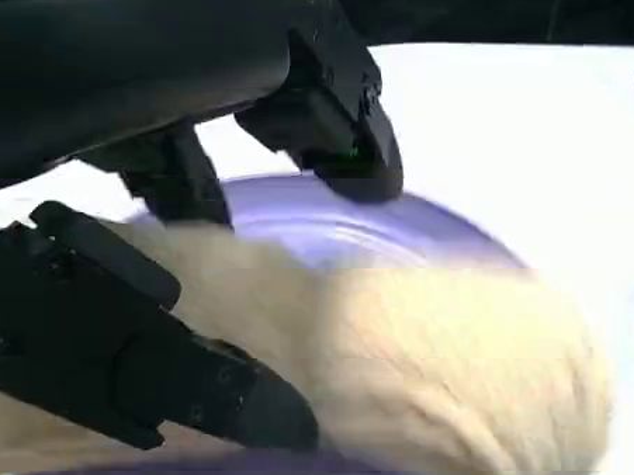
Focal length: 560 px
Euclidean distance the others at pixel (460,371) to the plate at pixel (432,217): 13.0cm
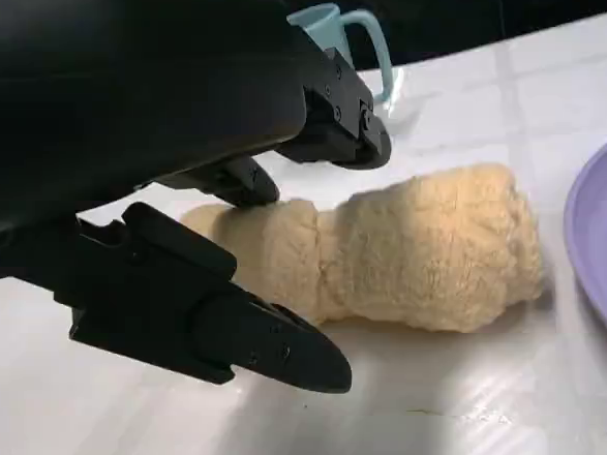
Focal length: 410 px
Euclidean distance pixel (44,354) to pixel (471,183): 29.6cm
